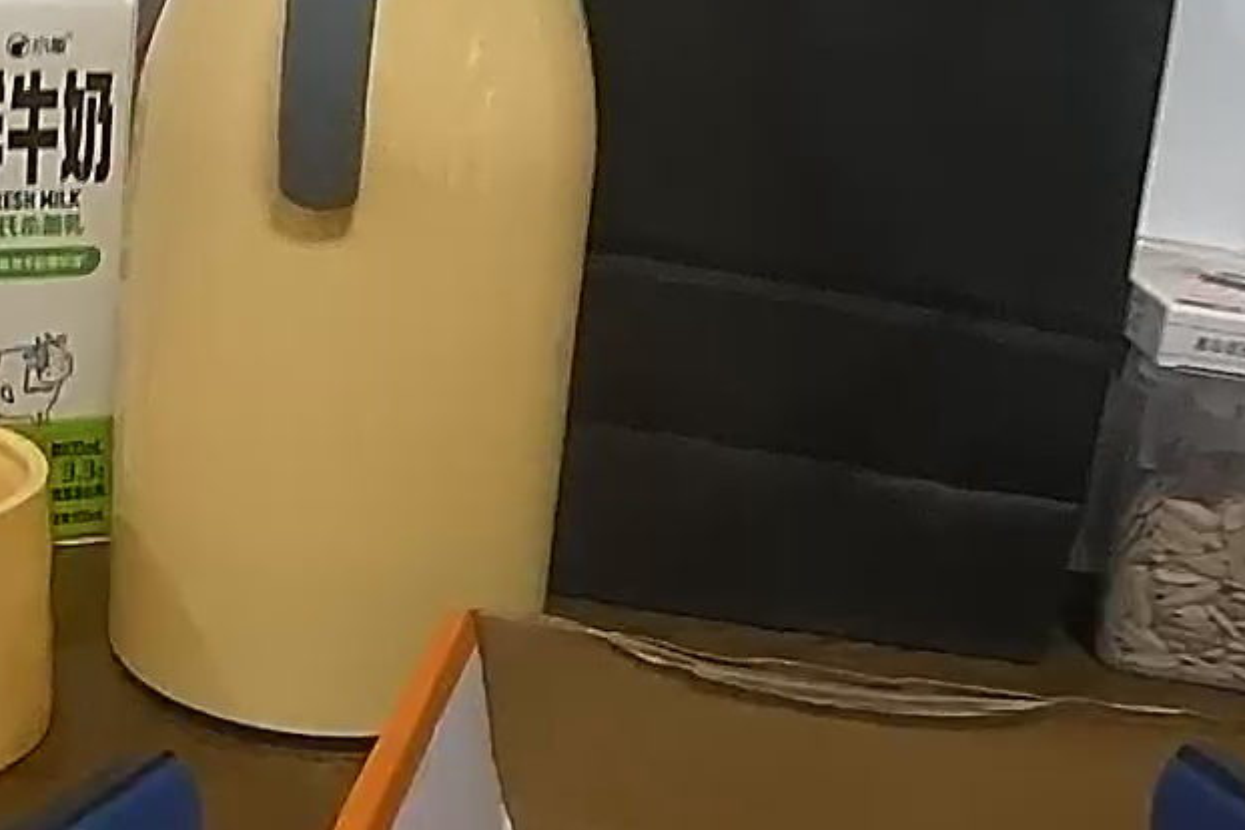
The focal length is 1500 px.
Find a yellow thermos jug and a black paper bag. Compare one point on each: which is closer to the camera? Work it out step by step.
Yellow thermos jug: pixel (359, 253), depth ≈ 38.6 cm
Black paper bag: pixel (849, 173), depth ≈ 52.5 cm
Depths: 38.6 < 52.5
Closer: yellow thermos jug
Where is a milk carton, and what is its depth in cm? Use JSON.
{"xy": [21, 213], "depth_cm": 47.9}
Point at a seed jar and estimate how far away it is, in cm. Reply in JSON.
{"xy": [1237, 546], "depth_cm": 53.0}
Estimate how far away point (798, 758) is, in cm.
36.6
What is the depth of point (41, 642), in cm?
38.8
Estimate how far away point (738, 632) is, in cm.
55.3
